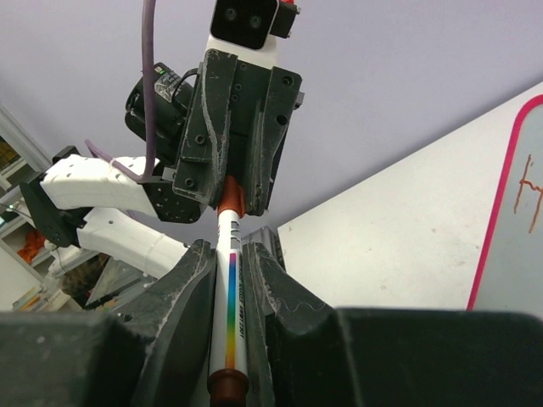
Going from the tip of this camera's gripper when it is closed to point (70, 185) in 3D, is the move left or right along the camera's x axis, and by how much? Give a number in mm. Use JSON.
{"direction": "left", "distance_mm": 238}

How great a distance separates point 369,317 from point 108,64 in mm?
727

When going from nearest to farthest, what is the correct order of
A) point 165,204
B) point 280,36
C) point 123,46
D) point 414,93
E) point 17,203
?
point 280,36, point 165,204, point 123,46, point 414,93, point 17,203

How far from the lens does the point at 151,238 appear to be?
52.1 centimetres

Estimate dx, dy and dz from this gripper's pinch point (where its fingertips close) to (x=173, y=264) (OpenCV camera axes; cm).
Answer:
(-12.2, 6.8, 36.2)

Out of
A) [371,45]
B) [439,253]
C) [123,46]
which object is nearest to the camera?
[439,253]

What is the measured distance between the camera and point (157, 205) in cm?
39.7

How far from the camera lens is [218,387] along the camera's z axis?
0.085 meters

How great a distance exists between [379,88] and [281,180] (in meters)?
0.261

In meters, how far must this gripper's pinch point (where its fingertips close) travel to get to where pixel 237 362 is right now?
0.061

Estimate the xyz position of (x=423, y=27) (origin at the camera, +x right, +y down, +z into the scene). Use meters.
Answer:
(0.269, -0.313, 0.677)

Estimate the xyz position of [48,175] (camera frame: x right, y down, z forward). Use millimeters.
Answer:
(-289, -36, 451)

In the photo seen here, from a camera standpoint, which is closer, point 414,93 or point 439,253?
point 439,253

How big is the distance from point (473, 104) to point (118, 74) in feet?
2.241

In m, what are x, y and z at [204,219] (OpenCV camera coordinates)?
(-0.152, 0.036, 0.824)

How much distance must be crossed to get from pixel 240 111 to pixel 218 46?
6.3 cm

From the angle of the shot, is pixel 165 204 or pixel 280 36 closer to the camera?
pixel 280 36

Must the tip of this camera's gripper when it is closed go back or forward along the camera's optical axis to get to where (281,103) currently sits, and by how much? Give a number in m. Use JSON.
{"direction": "forward", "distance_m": 0.096}

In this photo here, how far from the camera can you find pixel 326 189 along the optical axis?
0.812 m

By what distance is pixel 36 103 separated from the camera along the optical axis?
661mm

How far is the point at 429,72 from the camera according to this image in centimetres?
71.5

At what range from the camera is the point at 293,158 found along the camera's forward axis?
771 millimetres

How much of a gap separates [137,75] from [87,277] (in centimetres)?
122.9

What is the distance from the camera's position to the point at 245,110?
0.241m

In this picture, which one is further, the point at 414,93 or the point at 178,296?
the point at 414,93

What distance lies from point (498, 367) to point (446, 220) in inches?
23.53

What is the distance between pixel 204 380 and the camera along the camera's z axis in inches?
3.50
